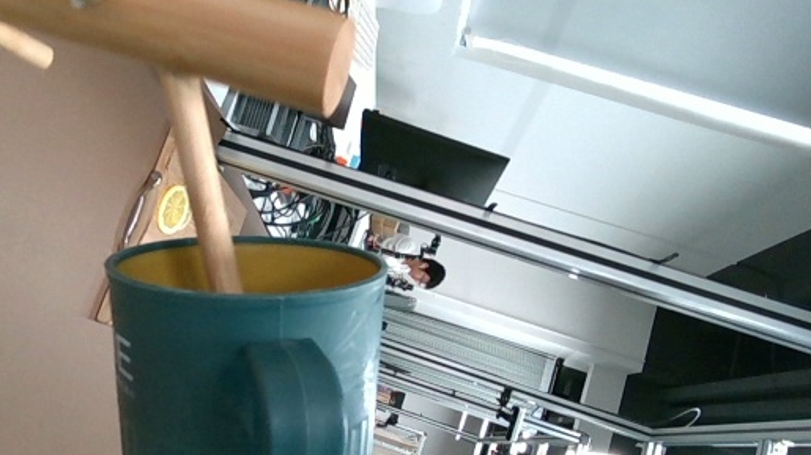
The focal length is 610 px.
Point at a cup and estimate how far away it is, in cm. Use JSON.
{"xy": [249, 388], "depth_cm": 13.7}
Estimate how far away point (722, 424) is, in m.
1.521
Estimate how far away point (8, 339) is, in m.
0.529
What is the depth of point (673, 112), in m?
3.080
